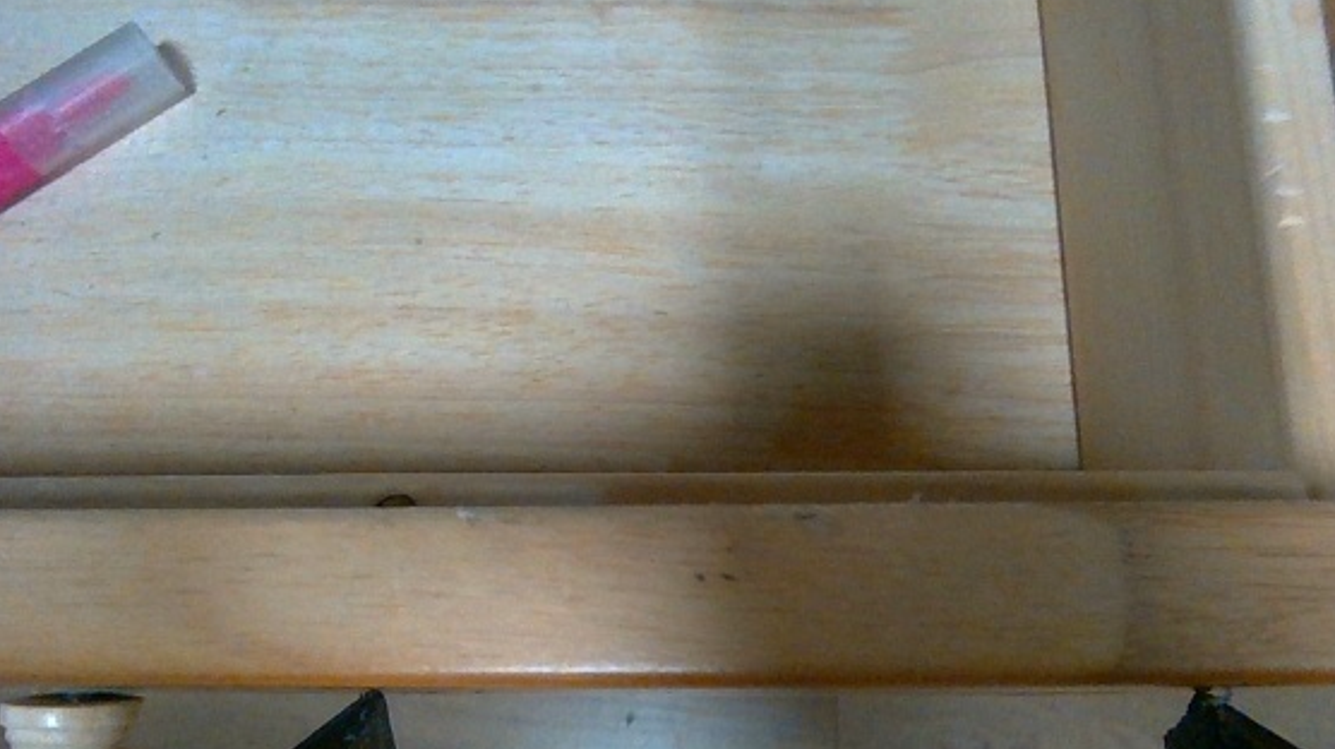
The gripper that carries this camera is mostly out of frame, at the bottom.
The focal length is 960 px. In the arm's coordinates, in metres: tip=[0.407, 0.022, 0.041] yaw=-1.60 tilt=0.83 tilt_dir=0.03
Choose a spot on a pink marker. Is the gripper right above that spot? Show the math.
Pink marker: at (27, 130)
Spot straight below the gripper: (763, 715)
Gap right in the picture ≈ -0.155 m
Gap up in the picture ≈ 0.125 m
Picture right, in the arm's axes = (cos(yaw), sin(yaw)) = (cos(-1.60), sin(-1.60)) = (-0.029, -1.000)
Picture up, in the arm's axes = (-sin(yaw), cos(yaw)) = (1.000, -0.029)
Move = gap right * picture right + gap up * picture up = -0.155 * (-0.029, -1.000) + 0.125 * (1.000, -0.029) = (0.129, 0.151) m
Target = tip + move = (0.407, 0.022) + (0.129, 0.151) = (0.536, 0.173) m
Length of the move = sqrt(0.129^2 + 0.151^2) = 0.199 m
Lined up (within 0.02 m)? 0.199 >= 0.02, so no
